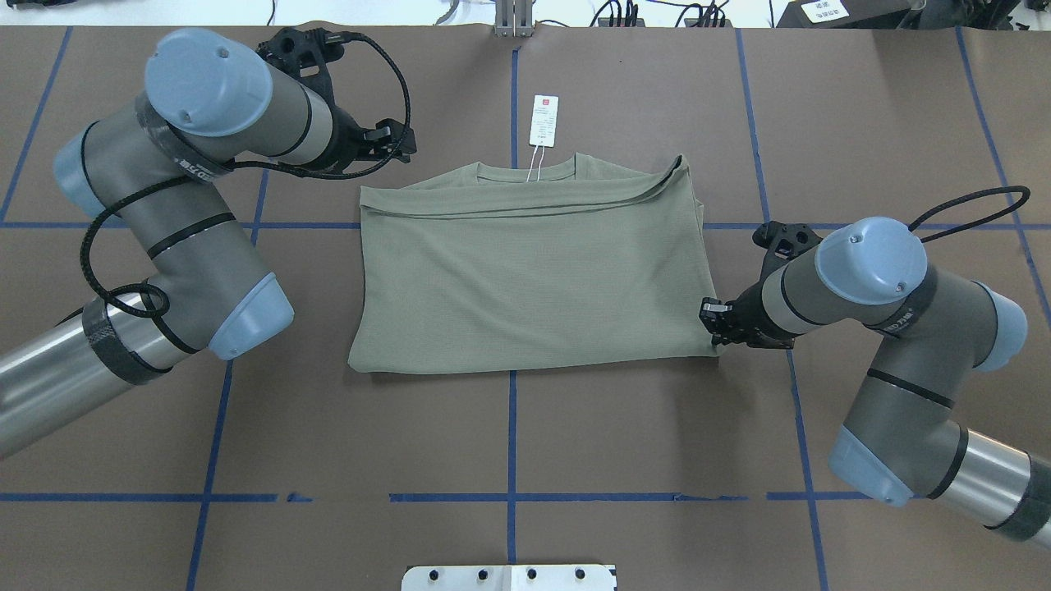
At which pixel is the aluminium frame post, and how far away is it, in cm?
(513, 18), 99.4 cm
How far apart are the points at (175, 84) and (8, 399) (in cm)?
27.7
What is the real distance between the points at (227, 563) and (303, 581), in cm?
10.2
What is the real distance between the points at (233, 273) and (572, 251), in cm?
50.5
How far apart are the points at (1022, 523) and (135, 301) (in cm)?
75.9
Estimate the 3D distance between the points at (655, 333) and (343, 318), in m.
0.456
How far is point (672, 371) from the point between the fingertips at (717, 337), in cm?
7.9
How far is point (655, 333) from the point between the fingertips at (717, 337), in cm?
8.5
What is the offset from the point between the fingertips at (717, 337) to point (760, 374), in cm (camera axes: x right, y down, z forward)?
6.6, 5.4, 1.1
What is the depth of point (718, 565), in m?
0.731
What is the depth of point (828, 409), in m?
0.800
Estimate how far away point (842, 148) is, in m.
0.955
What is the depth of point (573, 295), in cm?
85.5
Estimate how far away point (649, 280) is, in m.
0.855
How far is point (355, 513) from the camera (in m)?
0.748
